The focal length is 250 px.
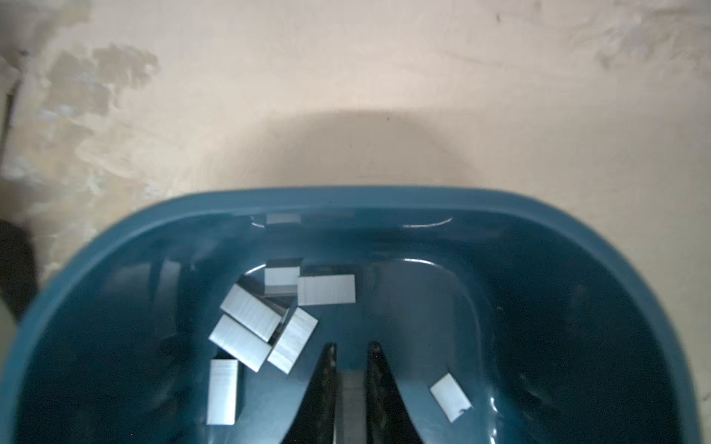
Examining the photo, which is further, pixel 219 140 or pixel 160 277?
pixel 219 140

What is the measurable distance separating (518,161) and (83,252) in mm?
176

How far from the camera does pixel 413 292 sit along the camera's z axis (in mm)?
121

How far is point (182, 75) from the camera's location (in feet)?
0.455

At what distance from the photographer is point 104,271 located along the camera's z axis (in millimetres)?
65

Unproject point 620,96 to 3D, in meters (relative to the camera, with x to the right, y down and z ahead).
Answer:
(0.150, -0.064, 0.139)

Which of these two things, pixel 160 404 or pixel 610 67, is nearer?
pixel 160 404

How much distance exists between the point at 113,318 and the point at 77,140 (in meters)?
0.117

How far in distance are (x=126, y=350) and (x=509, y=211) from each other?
12.3 centimetres

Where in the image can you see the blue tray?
[346,200]

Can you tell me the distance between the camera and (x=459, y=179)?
0.133 m

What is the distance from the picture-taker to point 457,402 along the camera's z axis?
11.4 cm

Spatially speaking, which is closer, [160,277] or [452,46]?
[160,277]

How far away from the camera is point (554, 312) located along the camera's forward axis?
0.273 feet

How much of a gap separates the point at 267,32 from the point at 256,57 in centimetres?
1.6

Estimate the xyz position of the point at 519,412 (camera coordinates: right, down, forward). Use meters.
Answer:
(0.070, 0.076, 0.104)

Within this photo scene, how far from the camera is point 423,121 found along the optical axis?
137 mm

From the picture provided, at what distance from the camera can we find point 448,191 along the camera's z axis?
0.210 feet
